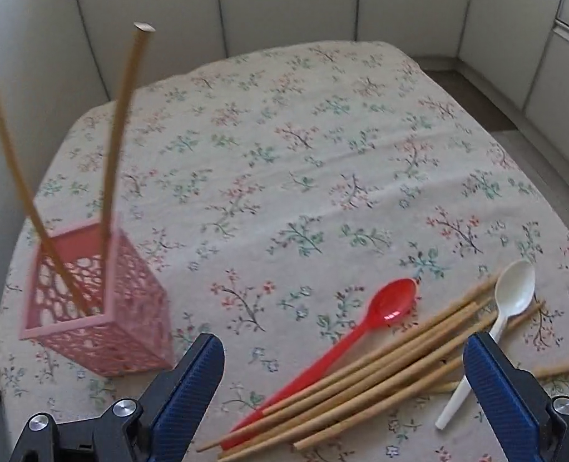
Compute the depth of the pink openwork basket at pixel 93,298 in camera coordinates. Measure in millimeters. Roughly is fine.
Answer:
Approximately 260 mm
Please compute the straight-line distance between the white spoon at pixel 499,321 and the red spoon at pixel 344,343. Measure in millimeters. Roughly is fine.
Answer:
Approximately 128 mm
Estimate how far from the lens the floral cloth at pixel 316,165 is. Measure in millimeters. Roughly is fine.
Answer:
Approximately 367 mm
